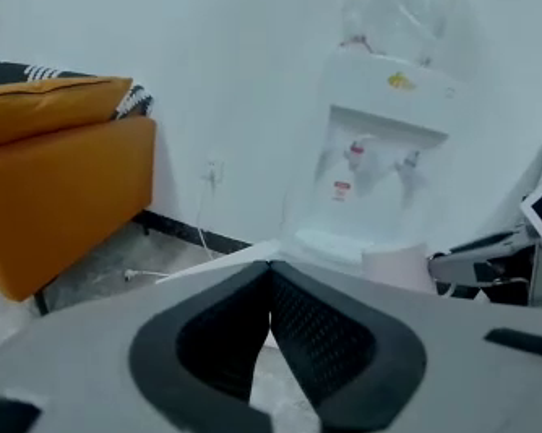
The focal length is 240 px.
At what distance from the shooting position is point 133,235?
1.06 meters

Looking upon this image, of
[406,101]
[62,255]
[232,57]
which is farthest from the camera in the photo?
[232,57]

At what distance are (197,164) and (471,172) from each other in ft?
3.46

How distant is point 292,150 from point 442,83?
1.719 feet

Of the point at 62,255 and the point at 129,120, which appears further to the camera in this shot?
the point at 129,120

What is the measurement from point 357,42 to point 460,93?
231 mm

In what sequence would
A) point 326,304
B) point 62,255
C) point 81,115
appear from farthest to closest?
point 62,255
point 81,115
point 326,304

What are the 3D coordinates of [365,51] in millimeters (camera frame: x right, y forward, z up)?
(204, 408, 331)

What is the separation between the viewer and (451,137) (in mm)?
396

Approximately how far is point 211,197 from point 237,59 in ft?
1.75

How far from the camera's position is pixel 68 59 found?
0.76 meters

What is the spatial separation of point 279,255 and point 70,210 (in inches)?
22.76

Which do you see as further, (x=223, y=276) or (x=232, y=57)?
(x=232, y=57)

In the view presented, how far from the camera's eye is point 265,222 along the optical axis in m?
0.98

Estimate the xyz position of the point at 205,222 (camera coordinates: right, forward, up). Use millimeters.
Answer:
(-276, 1036, -33)

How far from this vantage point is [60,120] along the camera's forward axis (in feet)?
1.51

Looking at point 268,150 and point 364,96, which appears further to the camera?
point 268,150

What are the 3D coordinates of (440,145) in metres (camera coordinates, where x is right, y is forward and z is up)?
(0.336, 0.413, 0.122)

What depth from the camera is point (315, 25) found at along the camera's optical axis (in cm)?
59.2

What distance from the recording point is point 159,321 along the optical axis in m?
0.07

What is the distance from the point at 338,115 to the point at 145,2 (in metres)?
0.86

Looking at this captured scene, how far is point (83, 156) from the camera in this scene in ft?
1.85

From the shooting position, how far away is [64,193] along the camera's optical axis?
53.8 centimetres
